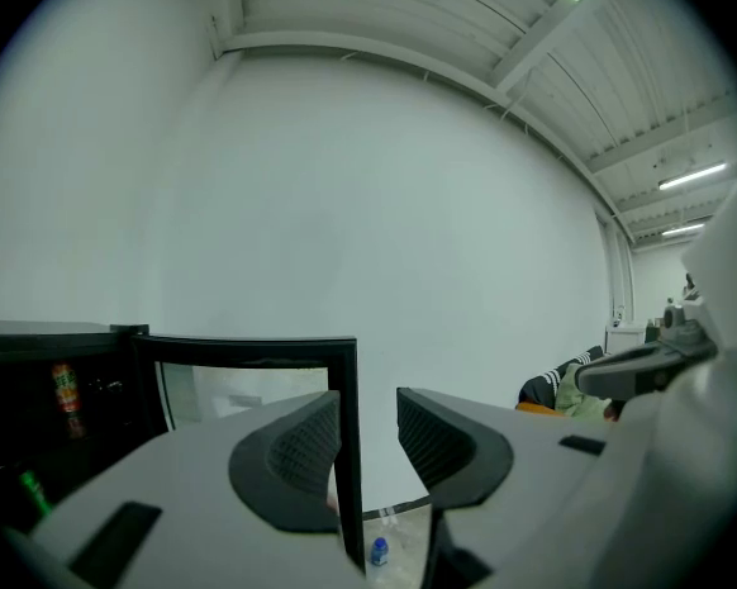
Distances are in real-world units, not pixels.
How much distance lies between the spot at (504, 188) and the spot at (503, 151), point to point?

0.365m

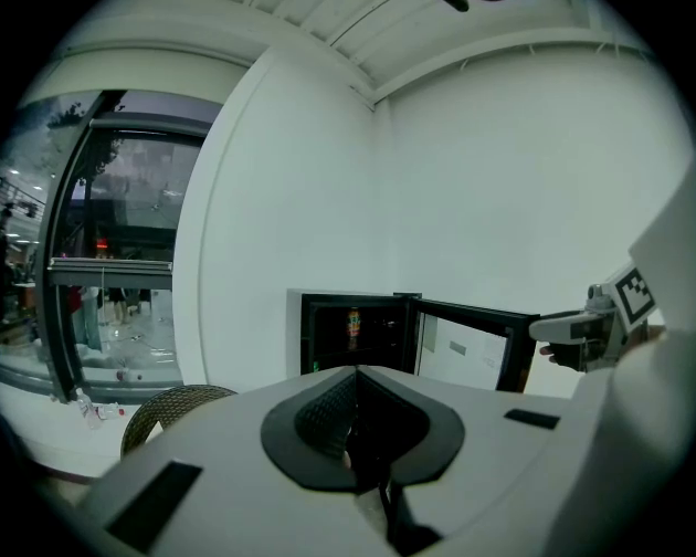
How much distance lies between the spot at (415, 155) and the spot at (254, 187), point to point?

0.995m

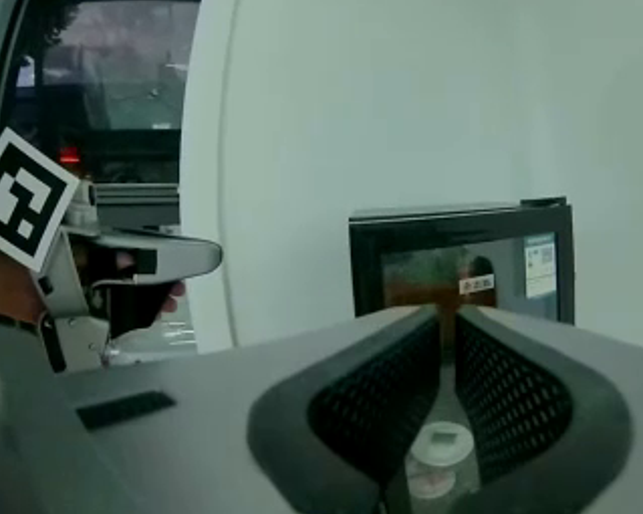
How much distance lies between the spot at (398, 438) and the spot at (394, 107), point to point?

0.881m

